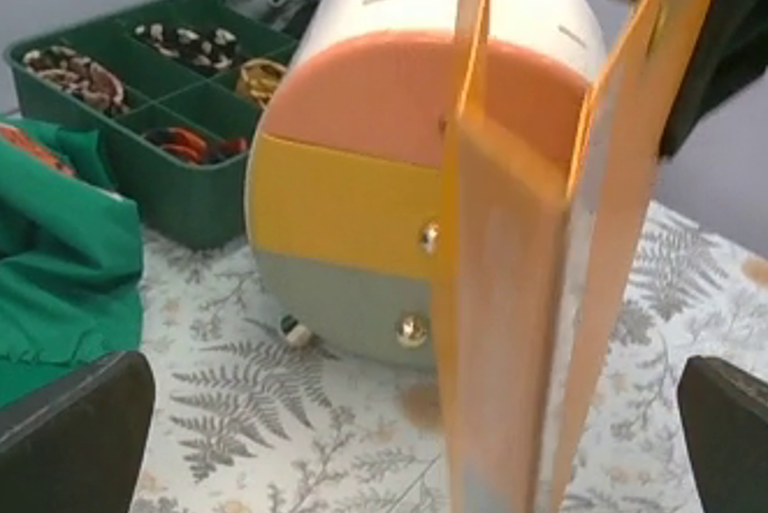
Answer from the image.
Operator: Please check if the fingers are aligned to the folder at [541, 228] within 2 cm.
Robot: No
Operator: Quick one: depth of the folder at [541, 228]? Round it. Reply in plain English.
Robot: Depth: 13 cm.
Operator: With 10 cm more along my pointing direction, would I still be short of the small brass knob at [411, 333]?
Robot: Yes
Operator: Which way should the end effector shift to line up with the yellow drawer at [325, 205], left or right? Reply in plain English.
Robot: Left, as far as I can tell.
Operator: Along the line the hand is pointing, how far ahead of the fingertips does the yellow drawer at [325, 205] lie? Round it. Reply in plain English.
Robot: I'd say 28 cm.
